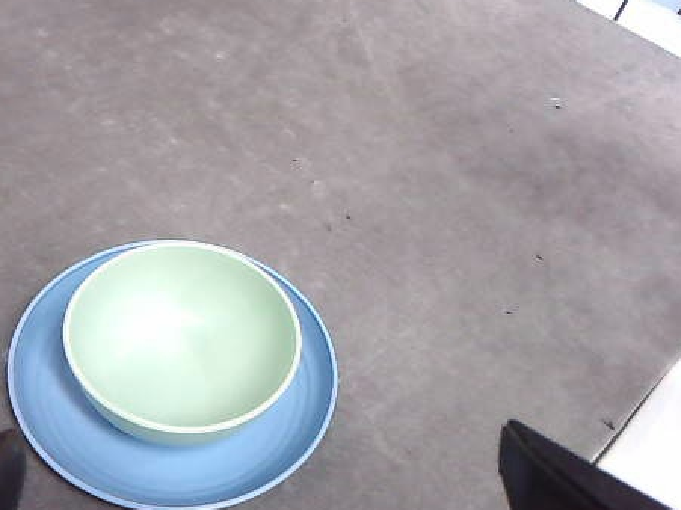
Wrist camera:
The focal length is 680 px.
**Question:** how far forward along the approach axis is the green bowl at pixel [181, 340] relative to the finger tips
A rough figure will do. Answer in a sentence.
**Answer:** The approach depth from the fingertips to the green bowl at pixel [181, 340] is about 0.31 meters.

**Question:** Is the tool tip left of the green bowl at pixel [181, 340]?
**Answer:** No

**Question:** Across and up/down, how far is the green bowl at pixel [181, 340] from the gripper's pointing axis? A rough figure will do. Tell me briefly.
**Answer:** Shift 0.06 meters left and 0.13 meters down.

